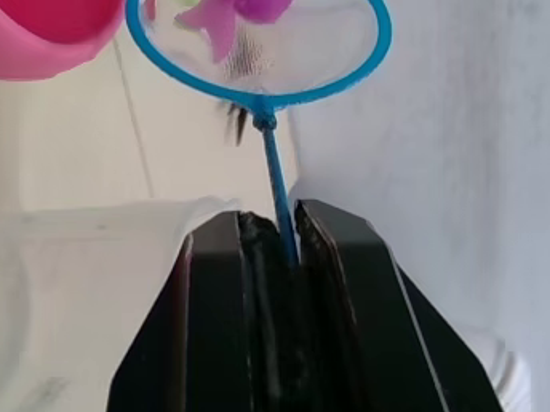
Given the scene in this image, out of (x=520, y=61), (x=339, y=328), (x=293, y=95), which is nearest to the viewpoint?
(x=339, y=328)

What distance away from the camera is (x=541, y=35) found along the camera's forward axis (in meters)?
0.633

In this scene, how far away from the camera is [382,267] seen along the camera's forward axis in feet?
0.235

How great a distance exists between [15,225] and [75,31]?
0.088 metres

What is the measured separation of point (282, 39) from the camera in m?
0.169

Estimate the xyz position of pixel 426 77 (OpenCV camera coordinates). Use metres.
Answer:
(0.161, -0.139, 0.686)

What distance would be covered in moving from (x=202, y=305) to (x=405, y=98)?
66.9 cm

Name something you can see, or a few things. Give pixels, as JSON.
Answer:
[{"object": "clear cup", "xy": [32, 316]}]

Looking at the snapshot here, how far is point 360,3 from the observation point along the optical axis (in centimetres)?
18.0

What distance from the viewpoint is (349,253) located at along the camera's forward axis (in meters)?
0.073

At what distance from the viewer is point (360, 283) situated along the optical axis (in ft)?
0.228

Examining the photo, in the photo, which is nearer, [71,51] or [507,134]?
[71,51]

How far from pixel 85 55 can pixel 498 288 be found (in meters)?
0.709

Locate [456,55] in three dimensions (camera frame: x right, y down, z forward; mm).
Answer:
(188, -158, 665)

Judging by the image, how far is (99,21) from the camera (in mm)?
188

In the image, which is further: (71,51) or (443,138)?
(443,138)

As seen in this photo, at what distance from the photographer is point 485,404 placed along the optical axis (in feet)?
0.212
